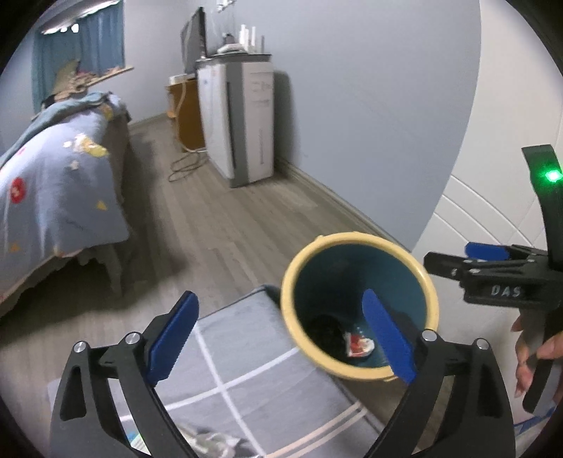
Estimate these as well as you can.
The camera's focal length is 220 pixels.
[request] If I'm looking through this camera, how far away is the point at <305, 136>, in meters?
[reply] 0.824 m
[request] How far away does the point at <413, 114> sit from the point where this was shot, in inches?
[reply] 16.5 in
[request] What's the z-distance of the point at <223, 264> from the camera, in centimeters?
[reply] 66.5 cm
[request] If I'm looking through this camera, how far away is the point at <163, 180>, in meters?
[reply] 1.050 m
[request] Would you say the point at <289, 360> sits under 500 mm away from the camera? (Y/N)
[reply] Y
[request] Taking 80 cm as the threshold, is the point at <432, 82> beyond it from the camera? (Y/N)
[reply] N
